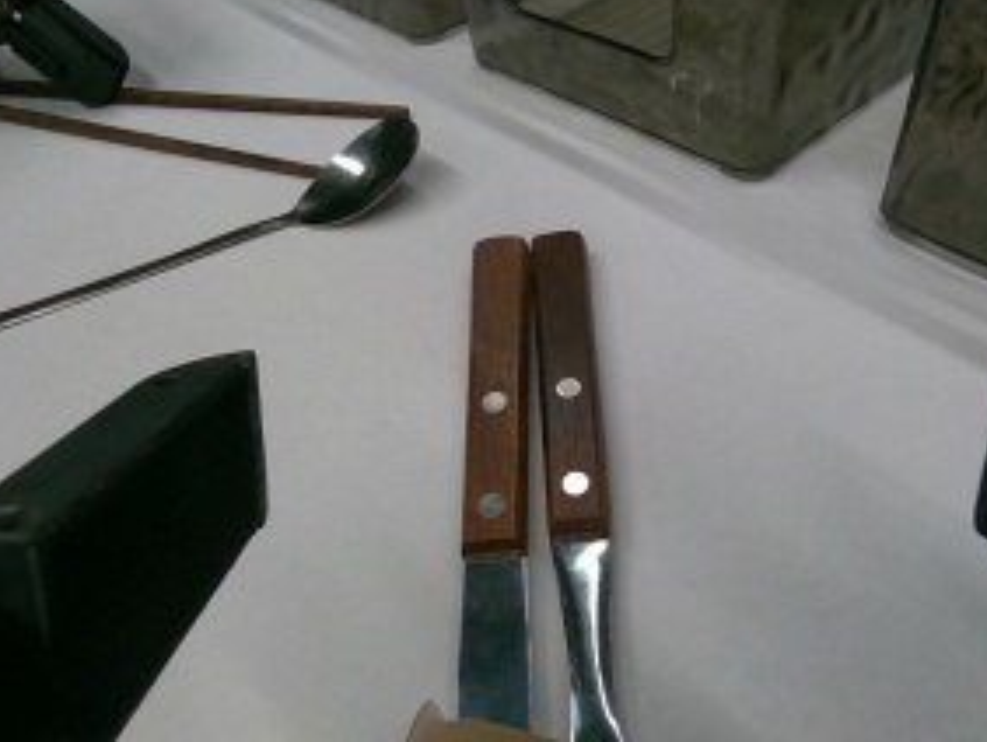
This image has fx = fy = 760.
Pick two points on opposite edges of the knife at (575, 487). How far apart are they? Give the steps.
Physical size ≈ 1.3 cm
Edges: (546, 490), (608, 484)
Size in the image = √((608 − 546)² + (490 − 484)²) = 62 px
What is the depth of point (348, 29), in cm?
37.0
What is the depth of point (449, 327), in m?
0.21
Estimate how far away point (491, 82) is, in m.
0.31
